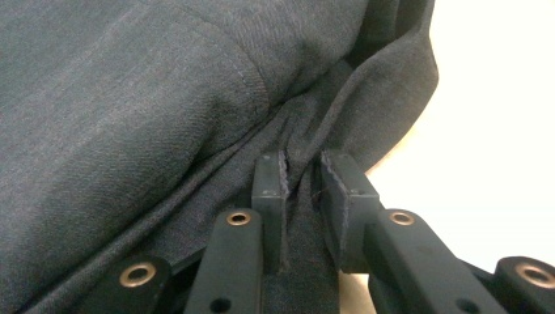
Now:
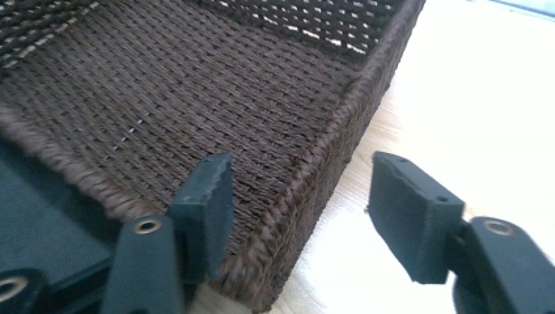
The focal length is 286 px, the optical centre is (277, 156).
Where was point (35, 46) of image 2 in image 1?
out of view
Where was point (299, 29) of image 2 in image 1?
out of view
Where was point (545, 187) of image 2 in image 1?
out of view
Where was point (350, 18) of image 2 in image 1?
out of view
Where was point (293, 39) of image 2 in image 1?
out of view
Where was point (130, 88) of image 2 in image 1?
out of view
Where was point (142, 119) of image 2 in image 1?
out of view
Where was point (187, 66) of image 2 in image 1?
out of view
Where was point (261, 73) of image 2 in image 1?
out of view
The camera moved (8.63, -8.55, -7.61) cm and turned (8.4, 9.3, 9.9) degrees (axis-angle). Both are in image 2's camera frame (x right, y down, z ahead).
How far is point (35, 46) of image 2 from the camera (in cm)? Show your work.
Match in image 1: out of view, so can't triangulate
Depth by eye ≈ 33.3 cm
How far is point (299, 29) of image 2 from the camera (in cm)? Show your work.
Match in image 1: out of view, so can't triangulate
Depth by eye ≈ 31.8 cm
